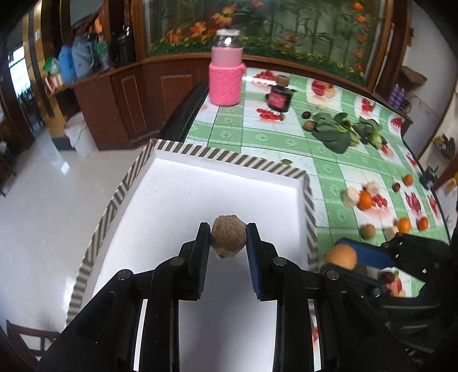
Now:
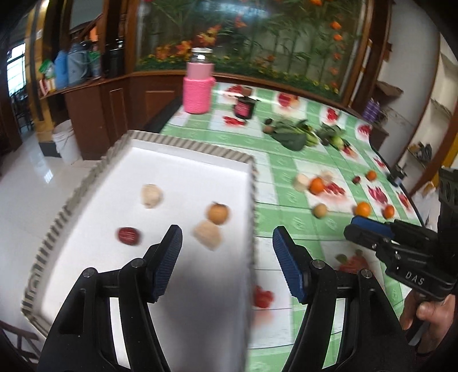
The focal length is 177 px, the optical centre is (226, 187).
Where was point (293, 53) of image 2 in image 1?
[315, 33]
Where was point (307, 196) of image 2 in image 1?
[356, 213]
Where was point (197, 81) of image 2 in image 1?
[226, 68]
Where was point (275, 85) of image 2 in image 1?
[299, 67]
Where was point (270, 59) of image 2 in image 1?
[292, 40]
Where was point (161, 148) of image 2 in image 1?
[193, 161]
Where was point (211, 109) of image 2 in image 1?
[241, 99]
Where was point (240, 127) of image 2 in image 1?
[277, 123]
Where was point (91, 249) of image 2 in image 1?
hidden
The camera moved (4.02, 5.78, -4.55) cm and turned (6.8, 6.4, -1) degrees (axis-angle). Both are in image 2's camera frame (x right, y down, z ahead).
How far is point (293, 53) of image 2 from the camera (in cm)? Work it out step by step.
In image 1: (315, 33)
Lens distortion: too large to triangulate
Estimated depth ≈ 100.8 cm
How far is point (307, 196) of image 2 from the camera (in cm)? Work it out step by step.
In image 1: (356, 213)
Lens distortion: too large to triangulate
Estimated depth ≈ 29.1 cm
